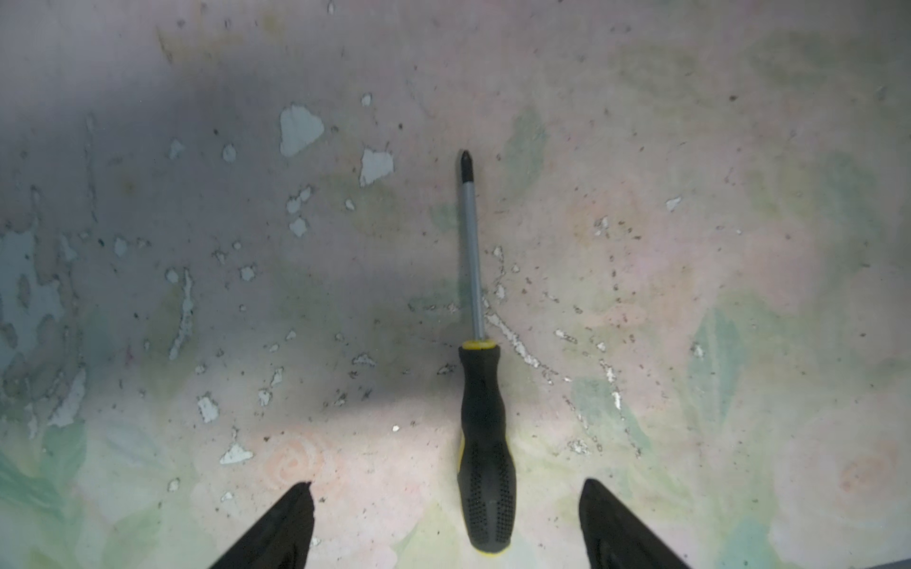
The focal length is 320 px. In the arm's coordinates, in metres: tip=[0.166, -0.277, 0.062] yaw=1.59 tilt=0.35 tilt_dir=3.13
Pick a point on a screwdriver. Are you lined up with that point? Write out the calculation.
Screwdriver: pixel (485, 444)
Where the gripper would land: (443, 403)
Gap right in the image ≈ 0.017 m
Gap up in the image ≈ -0.007 m
Image right, in the arm's axes = (cos(yaw), sin(yaw)) = (cos(1.59), sin(1.59)) = (-0.019, 1.000)
Image up, in the arm's axes = (-sin(yaw), cos(yaw)) = (-1.000, -0.019)
Move = gap right × image right + gap up × image up = 0.017 × (-0.019, 1.000) + (-0.007) × (-1.000, -0.019) = (0.007, 0.017) m
Goal = tip + move = (0.166, -0.277) + (0.007, 0.017) = (0.173, -0.260) m
Length of the move = √(0.007² + 0.017²) = 0.018 m
Lined up (within 0.02 m)? 0.018 < 0.02, so yes
